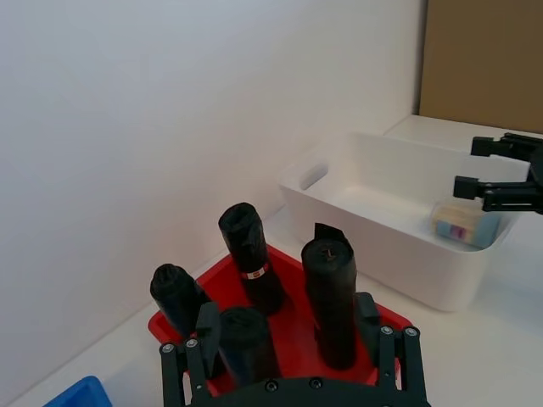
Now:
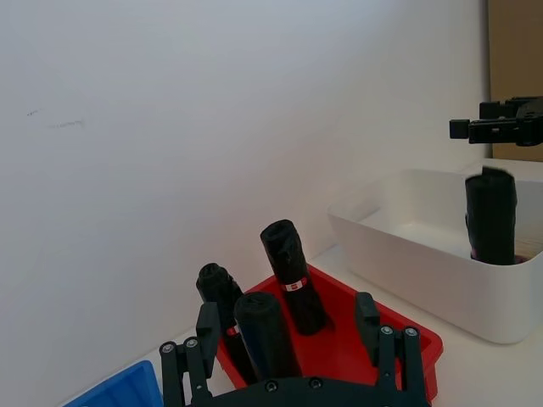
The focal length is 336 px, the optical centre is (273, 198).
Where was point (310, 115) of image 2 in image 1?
[258, 71]
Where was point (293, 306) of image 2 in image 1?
[253, 291]
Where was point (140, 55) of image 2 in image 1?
out of view
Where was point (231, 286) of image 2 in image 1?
[194, 290]
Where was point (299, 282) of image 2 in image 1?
[262, 269]
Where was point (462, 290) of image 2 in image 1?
[421, 269]
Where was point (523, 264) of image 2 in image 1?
[484, 250]
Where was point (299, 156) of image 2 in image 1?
[244, 118]
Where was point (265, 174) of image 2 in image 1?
[208, 140]
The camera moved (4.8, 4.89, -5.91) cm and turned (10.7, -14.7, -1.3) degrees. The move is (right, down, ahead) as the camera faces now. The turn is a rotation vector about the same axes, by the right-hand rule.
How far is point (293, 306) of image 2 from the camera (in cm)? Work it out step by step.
In image 1: (253, 291)
Lens distortion: small
With the camera's turn undone = (253, 291) rotated by (-10.7, 14.7, 1.3) degrees = (339, 366)
Shift in y = 366 − 306 = 60 px
Pixels from centre = 366 − 198 = 168 px
Depth = (focal length × move down − pixels from centre × move ahead) ÷ shift = (336 × 4.89 − 168 × (-5.91)) ÷ 60 = (1643.04 − (-992.88)) ÷ 60 = 2635.92 ÷ 60 = 43.9 cm
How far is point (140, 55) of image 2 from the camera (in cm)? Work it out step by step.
In image 1: out of view, so can't triangulate
Depth ≈ 44.0 cm
